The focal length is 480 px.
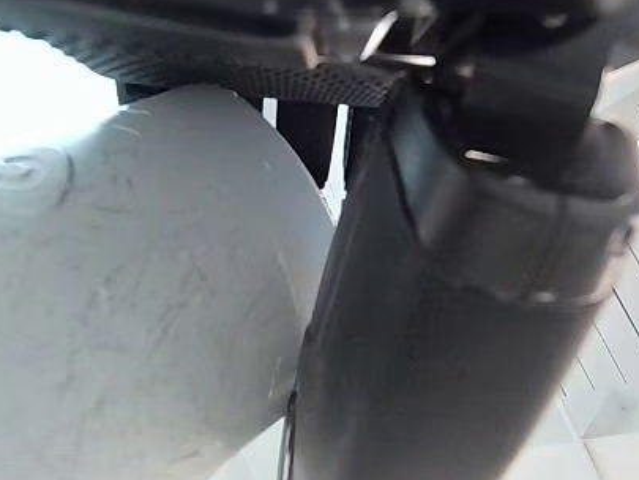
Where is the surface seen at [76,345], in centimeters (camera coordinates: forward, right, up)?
(6.3, -3.2, -1.4)

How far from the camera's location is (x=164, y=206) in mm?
72

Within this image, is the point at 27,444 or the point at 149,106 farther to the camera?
the point at 149,106

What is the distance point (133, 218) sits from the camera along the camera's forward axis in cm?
7.0

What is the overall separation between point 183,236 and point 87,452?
0.031 meters

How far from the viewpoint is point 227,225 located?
0.076m

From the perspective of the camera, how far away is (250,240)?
77 millimetres

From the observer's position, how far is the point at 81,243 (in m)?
0.066

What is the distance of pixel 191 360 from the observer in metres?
0.070

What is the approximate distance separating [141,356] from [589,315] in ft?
0.188

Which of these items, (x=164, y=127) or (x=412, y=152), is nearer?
(x=412, y=152)

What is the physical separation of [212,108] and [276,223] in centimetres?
2.4

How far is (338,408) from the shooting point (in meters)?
0.068

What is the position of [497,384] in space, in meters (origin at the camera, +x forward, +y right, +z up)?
(0.062, 0.023, -0.018)

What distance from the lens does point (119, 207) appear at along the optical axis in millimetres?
69

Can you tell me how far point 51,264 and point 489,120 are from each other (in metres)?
0.059

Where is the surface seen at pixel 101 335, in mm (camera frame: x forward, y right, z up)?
(64, -29, -13)

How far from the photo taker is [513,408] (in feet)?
0.209

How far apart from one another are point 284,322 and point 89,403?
30 millimetres

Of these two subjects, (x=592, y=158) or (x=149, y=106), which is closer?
(x=592, y=158)

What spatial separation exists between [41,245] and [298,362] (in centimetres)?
4.1
